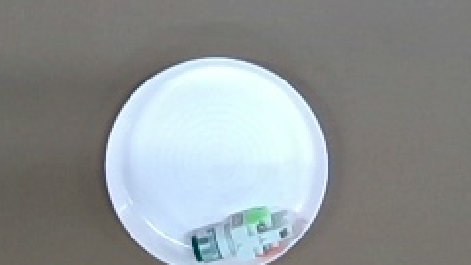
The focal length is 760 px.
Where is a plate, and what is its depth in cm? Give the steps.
Pixel: (214, 140)
Edges: (106, 165), (326, 165)
Apparent size = 326 - 106 = 220 px
Real size: about 18.4 cm
Distance = focal length * real size / apparent size = 760 * 18.4 / 220 = 63.6 cm
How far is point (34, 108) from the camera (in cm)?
64.3
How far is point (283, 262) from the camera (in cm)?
65.4
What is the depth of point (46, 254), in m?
0.654
